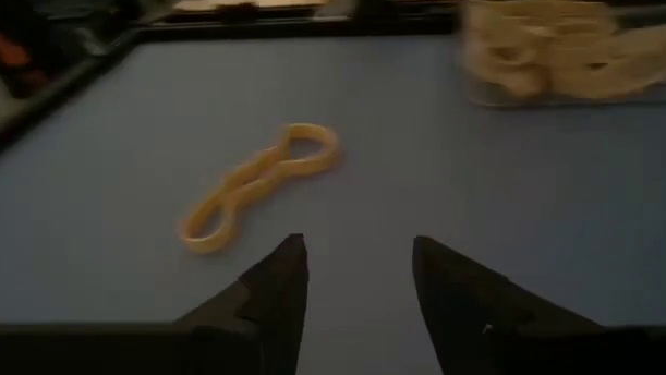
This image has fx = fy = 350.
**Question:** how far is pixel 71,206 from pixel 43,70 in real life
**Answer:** 179.7 centimeters

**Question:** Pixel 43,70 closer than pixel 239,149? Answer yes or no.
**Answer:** no

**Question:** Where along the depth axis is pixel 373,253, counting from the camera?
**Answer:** 23.2 centimeters

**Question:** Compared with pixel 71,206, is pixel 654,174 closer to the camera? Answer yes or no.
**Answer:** yes

